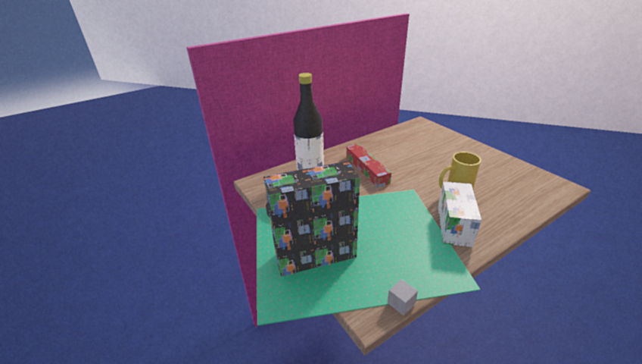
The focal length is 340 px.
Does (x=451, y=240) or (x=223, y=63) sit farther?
(x=223, y=63)

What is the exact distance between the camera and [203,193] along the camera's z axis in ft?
8.035

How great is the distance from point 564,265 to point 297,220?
72.13 inches

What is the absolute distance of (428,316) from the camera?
62.26 inches

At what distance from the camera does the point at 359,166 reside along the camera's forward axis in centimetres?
100.0

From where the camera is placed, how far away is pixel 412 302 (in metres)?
0.609

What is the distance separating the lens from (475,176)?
843mm

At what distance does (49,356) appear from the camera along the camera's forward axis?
1481mm

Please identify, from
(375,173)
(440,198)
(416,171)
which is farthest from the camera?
(416,171)

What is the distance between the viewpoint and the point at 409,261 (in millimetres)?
708

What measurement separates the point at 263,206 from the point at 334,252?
0.890 feet

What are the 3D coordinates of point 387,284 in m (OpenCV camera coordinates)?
(0.130, 0.201, 0.661)

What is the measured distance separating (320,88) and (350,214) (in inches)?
24.93

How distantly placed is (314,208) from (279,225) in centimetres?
7.0

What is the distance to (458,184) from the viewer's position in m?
0.796

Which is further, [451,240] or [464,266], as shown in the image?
[451,240]

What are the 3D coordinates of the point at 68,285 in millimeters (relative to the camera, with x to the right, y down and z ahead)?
(-1345, 551, 1798)

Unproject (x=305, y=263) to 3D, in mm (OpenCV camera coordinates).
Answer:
(-31, 165, 684)

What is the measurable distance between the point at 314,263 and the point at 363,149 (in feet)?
1.499

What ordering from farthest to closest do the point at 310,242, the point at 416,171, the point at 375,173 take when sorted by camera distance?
the point at 416,171 → the point at 375,173 → the point at 310,242

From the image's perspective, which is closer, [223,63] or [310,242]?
[310,242]

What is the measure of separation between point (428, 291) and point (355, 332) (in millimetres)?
167

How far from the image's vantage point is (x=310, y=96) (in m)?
0.826
